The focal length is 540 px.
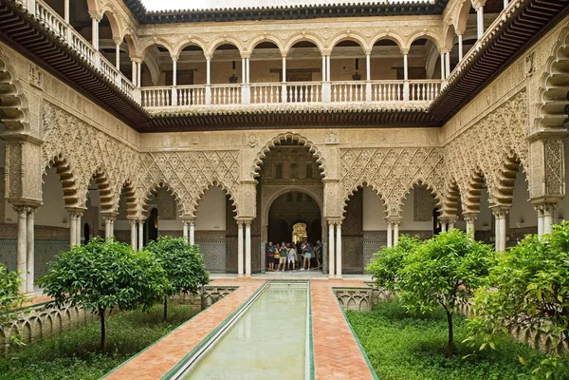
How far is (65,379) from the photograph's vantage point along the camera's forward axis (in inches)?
247

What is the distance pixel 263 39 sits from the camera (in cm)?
1560

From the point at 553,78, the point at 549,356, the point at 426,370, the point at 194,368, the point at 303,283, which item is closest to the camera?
the point at 549,356

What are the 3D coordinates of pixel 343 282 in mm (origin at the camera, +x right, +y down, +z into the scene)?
(1566, 2443, 14266)

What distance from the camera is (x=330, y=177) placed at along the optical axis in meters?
15.4

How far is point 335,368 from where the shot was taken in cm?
522

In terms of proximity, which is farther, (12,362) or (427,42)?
(427,42)

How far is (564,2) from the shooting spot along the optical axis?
7.52 metres

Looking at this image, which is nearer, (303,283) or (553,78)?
(553,78)

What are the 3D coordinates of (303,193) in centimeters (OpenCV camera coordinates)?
(72, 12, 1995)

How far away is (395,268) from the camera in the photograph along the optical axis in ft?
34.7

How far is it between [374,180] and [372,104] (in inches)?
84.9

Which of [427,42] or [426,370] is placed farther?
[427,42]

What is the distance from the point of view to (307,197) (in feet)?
72.5

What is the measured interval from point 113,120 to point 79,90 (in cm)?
222

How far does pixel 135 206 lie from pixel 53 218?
2.19 metres

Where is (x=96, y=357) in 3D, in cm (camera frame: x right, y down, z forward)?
(-256, 228, 735)

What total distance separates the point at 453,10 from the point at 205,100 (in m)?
7.20

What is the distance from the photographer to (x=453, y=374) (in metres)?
6.64

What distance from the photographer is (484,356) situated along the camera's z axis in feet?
24.1

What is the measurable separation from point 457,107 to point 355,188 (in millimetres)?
3622

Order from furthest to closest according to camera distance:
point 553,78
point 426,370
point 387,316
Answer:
1. point 387,316
2. point 553,78
3. point 426,370

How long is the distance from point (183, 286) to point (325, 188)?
19.7 ft
